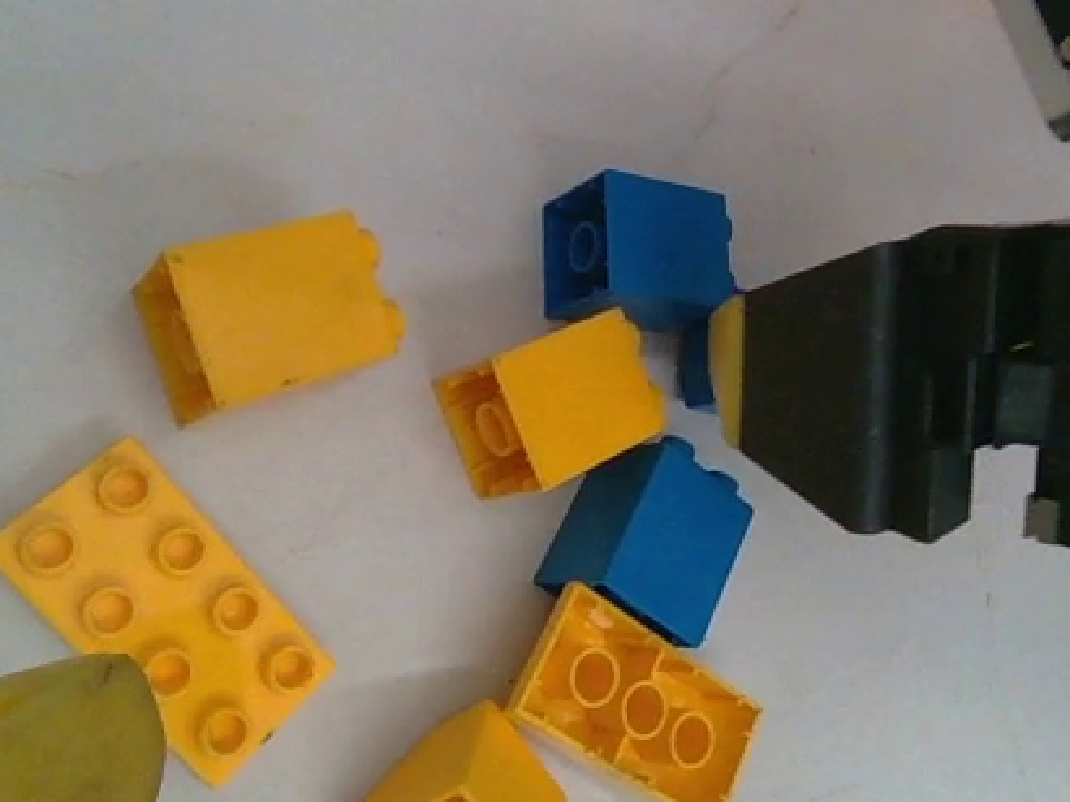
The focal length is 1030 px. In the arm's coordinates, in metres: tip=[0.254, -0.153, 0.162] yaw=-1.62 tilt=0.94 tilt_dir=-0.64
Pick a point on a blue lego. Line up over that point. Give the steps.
Blue lego: pixel (652, 532)
Spot straight below the gripper: (236, 667)
Error right in the picture: about 0.085 m
Error up in the picture: about 0.028 m
Picture right, in the arm's axes = (cos(yaw), sin(yaw)) = (cos(-1.62), sin(-1.62)) = (-0.049, -0.999)
Picture up, in the arm's axes = (-sin(yaw), cos(yaw)) = (0.999, -0.049)
Move = error right * picture right + error up * picture up = 0.085 * (-0.049, -0.999) + 0.028 * (0.999, -0.049) = (0.024, -0.086) m
Goal = tip + move = (0.254, -0.153) + (0.024, -0.086) = (0.278, -0.239) m
Length of the move = sqrt(0.024^2 + (-0.086)^2) = 0.089 m
Lined up before moving (within 0.02 m)? 0.089 >= 0.02, so no
